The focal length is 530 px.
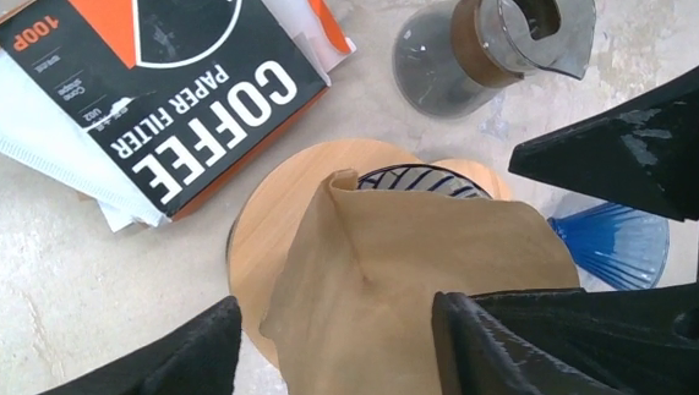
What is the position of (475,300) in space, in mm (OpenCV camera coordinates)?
(37, 30, 153)

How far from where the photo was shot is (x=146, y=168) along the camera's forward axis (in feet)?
0.99

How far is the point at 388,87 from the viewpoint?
0.41 m

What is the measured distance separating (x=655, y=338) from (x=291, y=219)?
0.513ft

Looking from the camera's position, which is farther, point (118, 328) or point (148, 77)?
point (118, 328)

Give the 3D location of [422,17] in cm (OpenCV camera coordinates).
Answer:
(5.5, -13.4, 39.5)

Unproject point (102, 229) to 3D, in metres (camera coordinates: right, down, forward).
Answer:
(-0.158, 0.021, 0.343)

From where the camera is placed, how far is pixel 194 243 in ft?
1.18

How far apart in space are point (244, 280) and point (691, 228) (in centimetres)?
49.4

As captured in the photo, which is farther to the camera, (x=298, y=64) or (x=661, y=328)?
(x=298, y=64)

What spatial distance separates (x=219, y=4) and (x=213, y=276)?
176mm

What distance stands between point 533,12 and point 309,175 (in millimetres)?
188

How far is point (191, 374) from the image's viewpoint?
0.10 metres

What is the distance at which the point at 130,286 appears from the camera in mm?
347

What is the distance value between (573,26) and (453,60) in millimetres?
77

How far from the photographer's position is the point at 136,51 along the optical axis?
0.988 ft

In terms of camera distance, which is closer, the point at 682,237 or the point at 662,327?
the point at 662,327

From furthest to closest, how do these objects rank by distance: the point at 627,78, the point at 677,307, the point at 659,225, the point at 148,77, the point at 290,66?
1. the point at 627,78
2. the point at 659,225
3. the point at 290,66
4. the point at 148,77
5. the point at 677,307

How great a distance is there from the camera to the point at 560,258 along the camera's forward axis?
0.527ft

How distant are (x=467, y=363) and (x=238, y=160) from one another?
0.24m

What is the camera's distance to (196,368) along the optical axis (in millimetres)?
107

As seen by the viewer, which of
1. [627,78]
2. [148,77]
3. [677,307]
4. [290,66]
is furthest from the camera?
[627,78]

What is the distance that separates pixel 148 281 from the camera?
351 millimetres
